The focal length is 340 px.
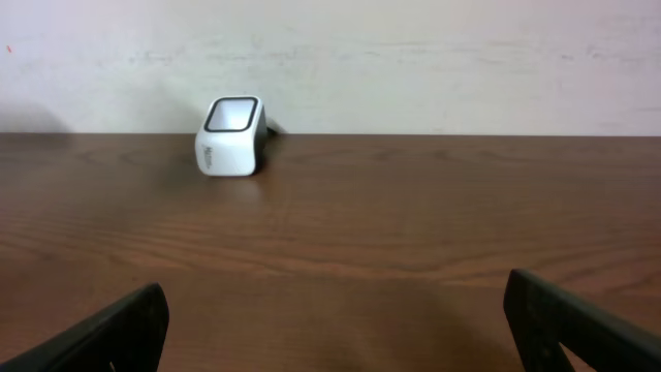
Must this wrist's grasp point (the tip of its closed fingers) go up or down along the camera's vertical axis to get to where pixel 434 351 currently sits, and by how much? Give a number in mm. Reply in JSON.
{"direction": "down", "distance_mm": 92}

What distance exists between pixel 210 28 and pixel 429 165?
0.418m

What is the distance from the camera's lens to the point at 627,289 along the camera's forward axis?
0.964ft

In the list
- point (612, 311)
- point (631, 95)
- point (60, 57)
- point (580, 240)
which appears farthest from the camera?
point (60, 57)

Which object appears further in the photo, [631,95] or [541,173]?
[631,95]

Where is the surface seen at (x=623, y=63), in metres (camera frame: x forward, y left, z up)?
(0.508, -0.453, 0.185)

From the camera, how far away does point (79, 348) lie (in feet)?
0.209

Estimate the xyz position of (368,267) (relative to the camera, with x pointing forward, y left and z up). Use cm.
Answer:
(33.2, -4.0, -8.2)

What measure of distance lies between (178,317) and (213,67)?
1.443ft

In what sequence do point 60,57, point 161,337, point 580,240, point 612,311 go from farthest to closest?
point 60,57 → point 580,240 → point 612,311 → point 161,337

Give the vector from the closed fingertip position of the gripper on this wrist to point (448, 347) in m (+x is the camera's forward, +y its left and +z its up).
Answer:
(0.161, -0.093, -0.090)

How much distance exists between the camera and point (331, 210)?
41.7cm

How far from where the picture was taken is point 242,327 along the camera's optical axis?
0.280 meters

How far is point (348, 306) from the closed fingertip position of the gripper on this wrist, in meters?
0.212

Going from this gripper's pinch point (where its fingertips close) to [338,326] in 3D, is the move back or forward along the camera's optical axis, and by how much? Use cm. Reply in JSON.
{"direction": "forward", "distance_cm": 18.2}

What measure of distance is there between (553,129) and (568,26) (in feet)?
0.539

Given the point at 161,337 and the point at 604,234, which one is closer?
the point at 161,337

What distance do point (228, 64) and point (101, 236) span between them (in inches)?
13.37

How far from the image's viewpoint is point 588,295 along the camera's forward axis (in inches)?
11.41

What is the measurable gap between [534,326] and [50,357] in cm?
10.4

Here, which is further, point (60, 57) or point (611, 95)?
point (60, 57)

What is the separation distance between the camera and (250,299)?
1.001ft

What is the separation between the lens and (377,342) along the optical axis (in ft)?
0.859

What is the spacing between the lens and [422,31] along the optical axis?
516mm

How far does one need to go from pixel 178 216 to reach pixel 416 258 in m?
0.293

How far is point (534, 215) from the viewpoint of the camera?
1.281ft

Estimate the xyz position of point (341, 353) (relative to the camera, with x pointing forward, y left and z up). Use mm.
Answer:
(256, -11, -130)
